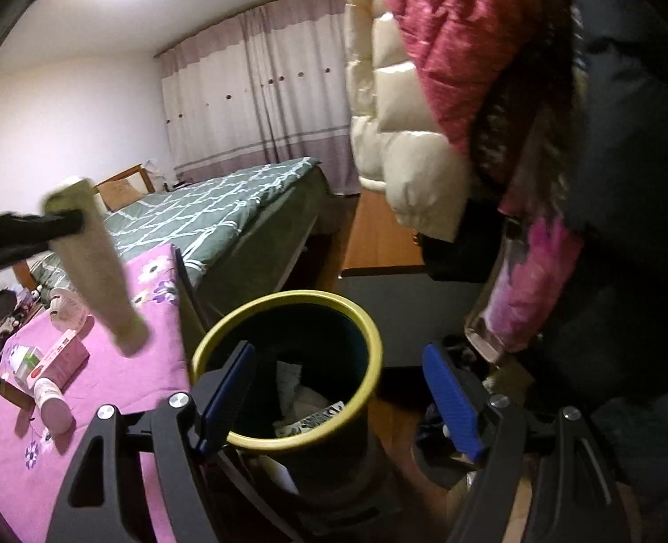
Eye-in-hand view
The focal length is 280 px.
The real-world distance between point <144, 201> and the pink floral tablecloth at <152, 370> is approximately 9 ft.
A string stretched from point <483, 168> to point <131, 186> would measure 10 ft.
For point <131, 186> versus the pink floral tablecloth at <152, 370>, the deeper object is point <131, 186>.
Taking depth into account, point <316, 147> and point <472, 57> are 9 ft apart.
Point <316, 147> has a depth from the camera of 9 ft.
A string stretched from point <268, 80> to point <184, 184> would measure 6 ft.
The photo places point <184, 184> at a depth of 10 ft.
